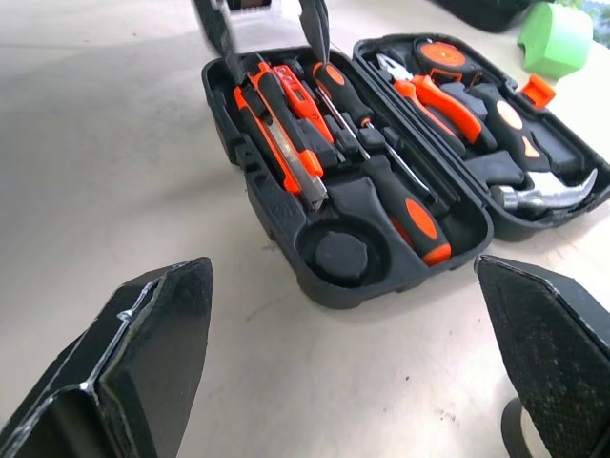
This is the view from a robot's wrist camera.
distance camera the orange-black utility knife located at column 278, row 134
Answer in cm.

28cm

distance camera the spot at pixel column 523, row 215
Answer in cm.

28cm

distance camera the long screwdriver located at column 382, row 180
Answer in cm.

26cm

